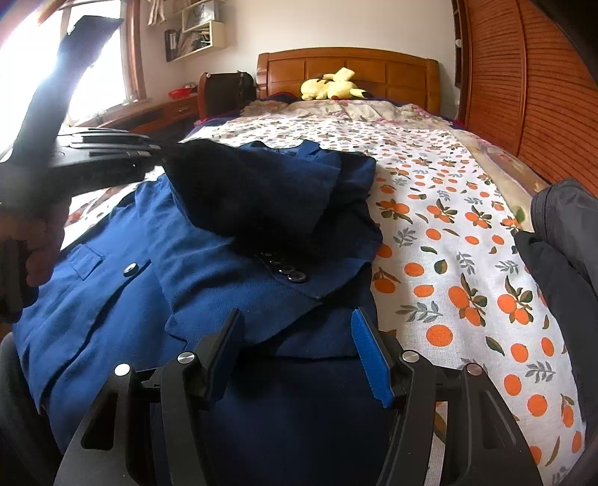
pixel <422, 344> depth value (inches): 5.2
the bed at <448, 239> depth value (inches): 9.4
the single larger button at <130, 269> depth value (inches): 7.4
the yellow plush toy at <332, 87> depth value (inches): 50.6
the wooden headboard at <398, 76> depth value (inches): 48.3
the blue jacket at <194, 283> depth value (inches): 6.3
